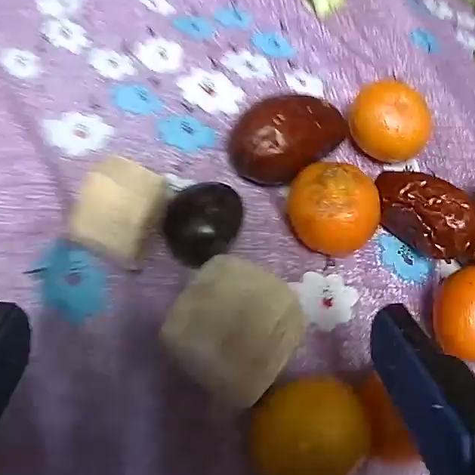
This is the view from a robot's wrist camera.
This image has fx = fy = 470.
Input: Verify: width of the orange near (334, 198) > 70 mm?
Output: no
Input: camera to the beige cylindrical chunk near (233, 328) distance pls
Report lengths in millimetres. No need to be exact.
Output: 116
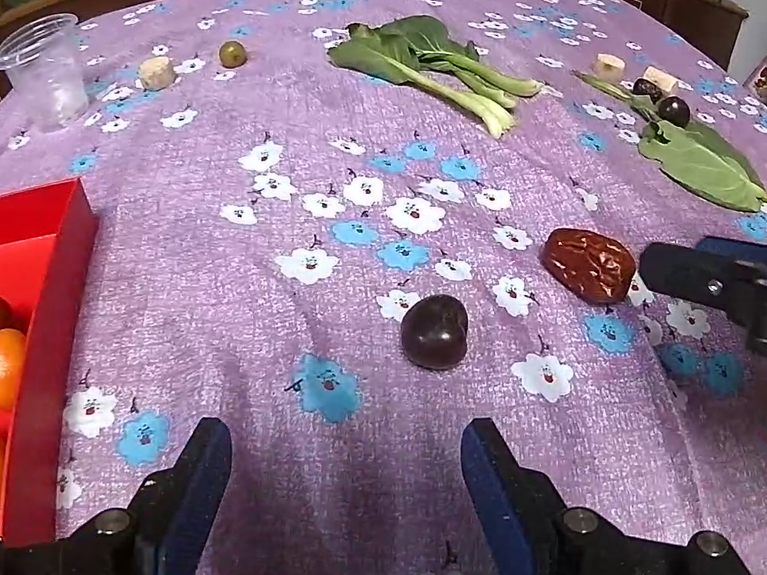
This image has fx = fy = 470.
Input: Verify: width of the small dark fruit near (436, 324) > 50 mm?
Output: no
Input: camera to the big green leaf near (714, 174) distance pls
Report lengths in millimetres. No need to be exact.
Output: 249
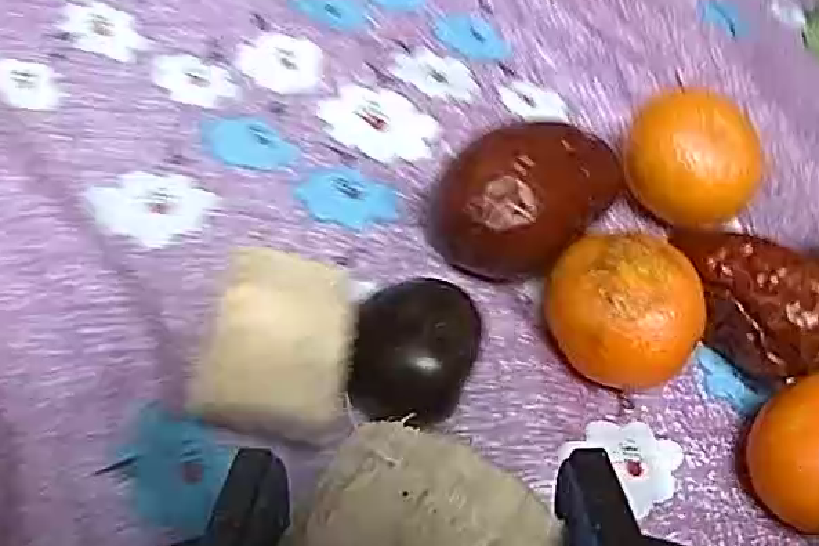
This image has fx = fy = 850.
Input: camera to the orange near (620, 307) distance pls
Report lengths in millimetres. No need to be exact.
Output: 160
